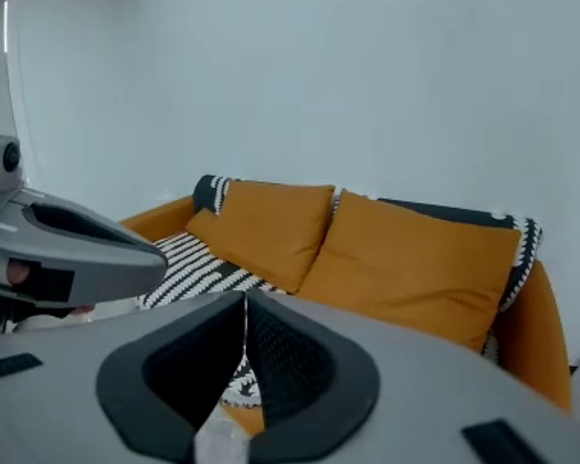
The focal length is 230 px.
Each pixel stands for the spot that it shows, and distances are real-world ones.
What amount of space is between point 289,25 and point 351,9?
0.23 m

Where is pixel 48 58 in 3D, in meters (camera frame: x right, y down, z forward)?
(-1.589, -1.073, 0.720)

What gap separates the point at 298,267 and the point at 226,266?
12.60 inches

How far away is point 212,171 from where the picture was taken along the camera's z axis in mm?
1157

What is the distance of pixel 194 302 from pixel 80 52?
199.7 cm

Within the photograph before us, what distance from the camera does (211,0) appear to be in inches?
25.94

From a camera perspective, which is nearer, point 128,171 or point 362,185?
point 362,185

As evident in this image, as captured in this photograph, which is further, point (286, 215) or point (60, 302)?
point (286, 215)

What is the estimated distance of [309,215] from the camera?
757 millimetres

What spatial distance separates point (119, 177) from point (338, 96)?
1.63 m

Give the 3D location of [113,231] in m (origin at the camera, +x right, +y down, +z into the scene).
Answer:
(-0.111, 0.005, 0.122)

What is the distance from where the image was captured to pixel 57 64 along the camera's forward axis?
2.576 feet

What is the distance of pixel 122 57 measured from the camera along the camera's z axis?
1091 mm

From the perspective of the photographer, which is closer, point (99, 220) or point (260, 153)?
point (99, 220)

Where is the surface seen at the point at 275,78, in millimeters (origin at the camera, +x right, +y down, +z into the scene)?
(-36, -553, 721)

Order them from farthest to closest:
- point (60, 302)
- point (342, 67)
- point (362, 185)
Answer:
point (362, 185)
point (342, 67)
point (60, 302)

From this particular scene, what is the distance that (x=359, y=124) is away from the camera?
25.75 inches

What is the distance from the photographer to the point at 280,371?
8.9 centimetres

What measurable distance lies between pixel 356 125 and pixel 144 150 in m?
1.59

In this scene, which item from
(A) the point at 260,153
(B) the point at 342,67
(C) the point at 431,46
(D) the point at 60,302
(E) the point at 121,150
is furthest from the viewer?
(E) the point at 121,150

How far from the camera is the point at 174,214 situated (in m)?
1.18

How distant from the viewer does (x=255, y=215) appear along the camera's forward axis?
86.0cm
